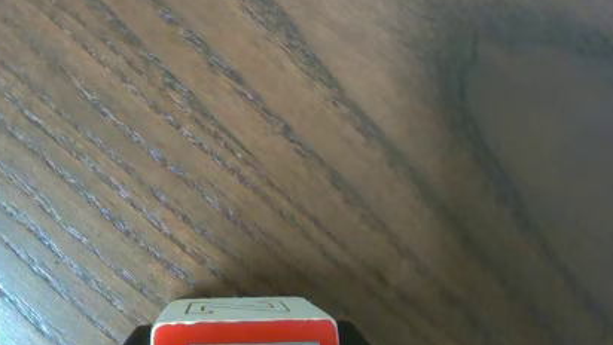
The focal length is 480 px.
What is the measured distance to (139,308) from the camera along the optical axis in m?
0.10

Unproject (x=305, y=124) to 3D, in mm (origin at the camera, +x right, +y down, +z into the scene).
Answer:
(-1, -11, 115)

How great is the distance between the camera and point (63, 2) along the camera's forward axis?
105 mm

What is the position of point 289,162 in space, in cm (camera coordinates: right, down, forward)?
(-0.4, -0.2, 11.2)

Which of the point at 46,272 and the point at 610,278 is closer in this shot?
the point at 46,272

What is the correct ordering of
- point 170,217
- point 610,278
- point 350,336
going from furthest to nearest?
1. point 610,278
2. point 170,217
3. point 350,336

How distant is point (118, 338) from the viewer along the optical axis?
0.322 ft

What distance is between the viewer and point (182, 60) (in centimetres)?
11.0

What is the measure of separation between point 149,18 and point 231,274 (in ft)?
0.20

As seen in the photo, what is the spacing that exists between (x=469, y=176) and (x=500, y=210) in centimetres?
1.1

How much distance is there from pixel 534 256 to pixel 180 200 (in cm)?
8.6

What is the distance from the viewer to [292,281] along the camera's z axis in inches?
4.29

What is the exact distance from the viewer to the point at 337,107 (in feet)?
0.38

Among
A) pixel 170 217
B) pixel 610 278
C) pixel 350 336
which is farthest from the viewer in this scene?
pixel 610 278

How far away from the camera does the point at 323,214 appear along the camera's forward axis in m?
0.11

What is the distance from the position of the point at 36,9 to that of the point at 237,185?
0.199 feet

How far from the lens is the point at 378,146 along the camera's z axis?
0.12m

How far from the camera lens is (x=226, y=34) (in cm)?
11.3

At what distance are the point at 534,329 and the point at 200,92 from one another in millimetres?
97

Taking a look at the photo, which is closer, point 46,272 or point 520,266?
point 46,272

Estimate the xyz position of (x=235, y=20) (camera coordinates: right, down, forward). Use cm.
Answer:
(-1.7, -3.6, 11.4)

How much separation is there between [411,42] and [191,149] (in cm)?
6.0
